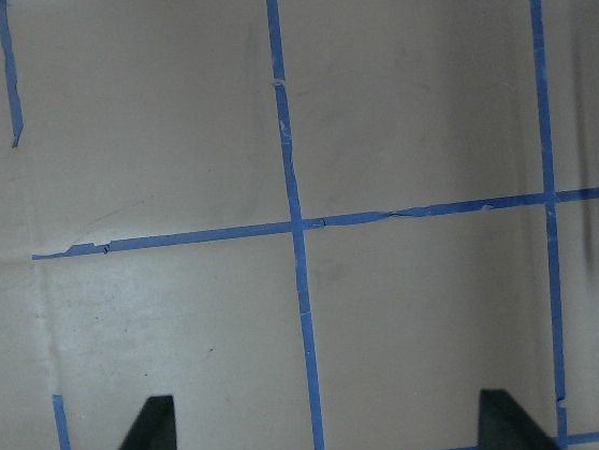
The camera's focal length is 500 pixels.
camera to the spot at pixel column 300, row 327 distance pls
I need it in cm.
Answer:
47.7 cm.
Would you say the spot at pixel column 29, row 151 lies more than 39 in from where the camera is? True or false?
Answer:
False
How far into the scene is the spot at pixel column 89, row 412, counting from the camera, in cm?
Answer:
Maybe 47.9 cm.
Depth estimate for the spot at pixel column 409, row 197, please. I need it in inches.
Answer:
Roughly 18.5 in from the viewpoint.
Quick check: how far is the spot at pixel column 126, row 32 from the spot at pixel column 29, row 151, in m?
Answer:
It comes to 0.141 m.
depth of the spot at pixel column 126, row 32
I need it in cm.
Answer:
I'd estimate 44.7 cm.
